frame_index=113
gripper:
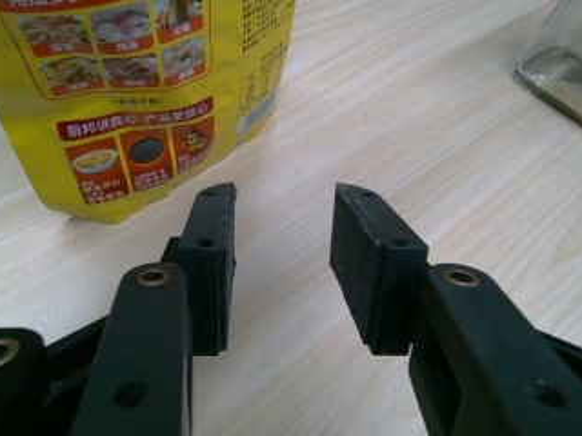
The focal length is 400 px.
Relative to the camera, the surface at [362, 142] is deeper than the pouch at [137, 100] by 83 millimetres.
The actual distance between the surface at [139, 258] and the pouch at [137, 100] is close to 62 millimetres.
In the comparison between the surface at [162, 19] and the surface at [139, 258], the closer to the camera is the surface at [162, 19].
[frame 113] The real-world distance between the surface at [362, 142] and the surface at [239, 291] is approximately 103 millimetres.
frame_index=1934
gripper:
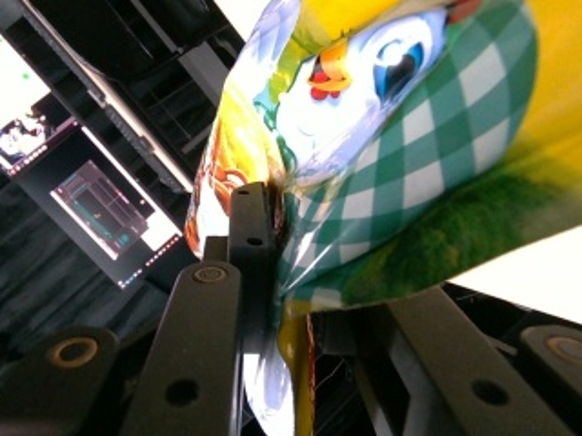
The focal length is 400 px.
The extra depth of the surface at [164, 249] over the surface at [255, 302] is 1541 millimetres.
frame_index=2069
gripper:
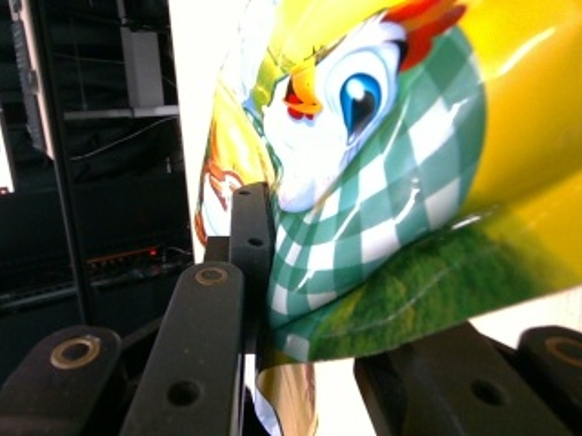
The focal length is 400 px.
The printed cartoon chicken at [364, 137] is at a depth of 63 millimetres.
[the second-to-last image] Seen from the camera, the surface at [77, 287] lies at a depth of 1841 millimetres.
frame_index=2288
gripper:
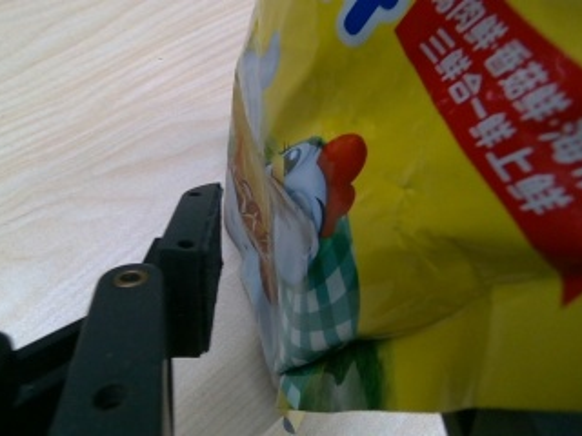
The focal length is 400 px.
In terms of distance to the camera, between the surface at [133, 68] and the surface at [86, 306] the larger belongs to the surface at [133, 68].
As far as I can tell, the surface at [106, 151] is 176 millimetres from the camera.
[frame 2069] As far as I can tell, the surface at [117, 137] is 1708 millimetres from the camera.
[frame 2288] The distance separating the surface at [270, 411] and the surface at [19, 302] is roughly 98 millimetres.
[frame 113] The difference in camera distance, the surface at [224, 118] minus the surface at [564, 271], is -30 millimetres.
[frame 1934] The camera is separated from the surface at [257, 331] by 89 millimetres.
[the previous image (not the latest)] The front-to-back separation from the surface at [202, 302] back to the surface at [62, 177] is 928 millimetres.
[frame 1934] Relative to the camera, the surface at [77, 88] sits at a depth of 1784 millimetres.
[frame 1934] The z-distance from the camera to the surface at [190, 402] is 52 millimetres.
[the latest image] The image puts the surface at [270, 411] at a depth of 133 millimetres.
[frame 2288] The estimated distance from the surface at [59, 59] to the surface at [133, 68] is 40 millimetres.
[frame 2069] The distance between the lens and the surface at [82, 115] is 1421 millimetres.
